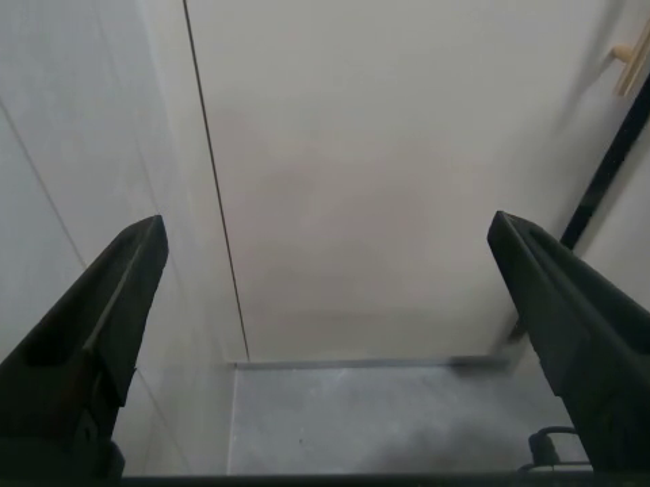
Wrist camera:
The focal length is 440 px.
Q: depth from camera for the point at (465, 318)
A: About 25.2 in.
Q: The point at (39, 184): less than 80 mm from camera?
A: Nope.
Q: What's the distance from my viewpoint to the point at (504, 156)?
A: About 17.9 in.
